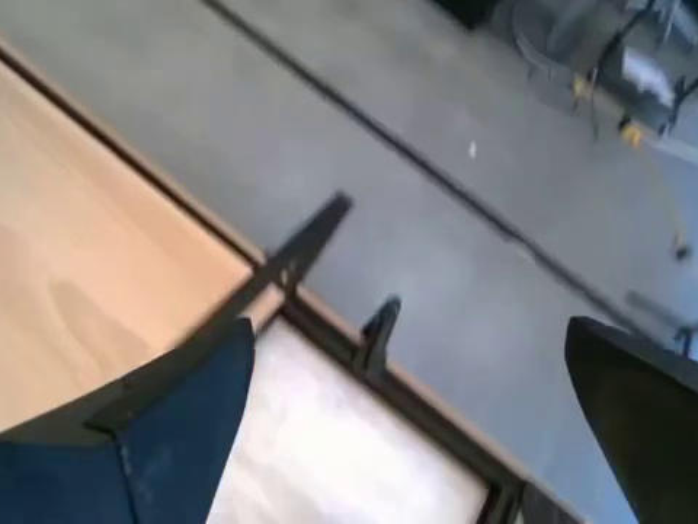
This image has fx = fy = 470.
(1) How far apart are the spot at pixel (636,322) and the spot at pixel (675,124) in real space, point to point?
a. 146 cm b. 82 cm
Solution: a
(2) Which of the spot at pixel (675,124) and the spot at pixel (291,307) is at the greater distance from the camera?
a. the spot at pixel (675,124) b. the spot at pixel (291,307)
Solution: a
(3) What is the distance between the spot at pixel (618,315) and the spot at pixel (516,188), measured point to point?
a. 62 cm b. 34 cm
Solution: a
